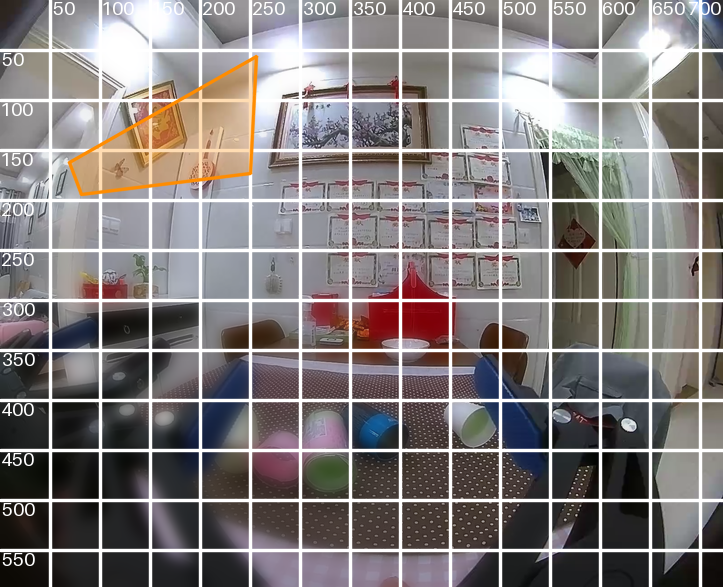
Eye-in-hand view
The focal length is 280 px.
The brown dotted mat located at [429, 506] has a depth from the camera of 24.9 centimeters.
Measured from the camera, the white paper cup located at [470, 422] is 39.1 centimeters away.
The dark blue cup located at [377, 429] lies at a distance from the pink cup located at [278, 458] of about 14.9 centimeters.
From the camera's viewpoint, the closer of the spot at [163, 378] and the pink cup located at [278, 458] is the pink cup located at [278, 458].
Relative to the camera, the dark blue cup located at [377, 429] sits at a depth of 36.4 centimeters.
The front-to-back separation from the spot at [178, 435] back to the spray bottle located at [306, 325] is 99.2 centimeters.
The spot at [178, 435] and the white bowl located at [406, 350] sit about 87.7 centimeters from each other.
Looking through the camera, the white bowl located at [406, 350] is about 89.4 centimeters away.
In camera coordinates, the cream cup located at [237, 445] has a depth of 28.9 centimeters.
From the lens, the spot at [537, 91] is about 141.6 centimeters away.
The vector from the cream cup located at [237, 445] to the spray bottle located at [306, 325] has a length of 76.6 centimeters.
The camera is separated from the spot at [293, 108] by 158.5 centimeters.
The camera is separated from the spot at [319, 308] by 140.2 centimeters.
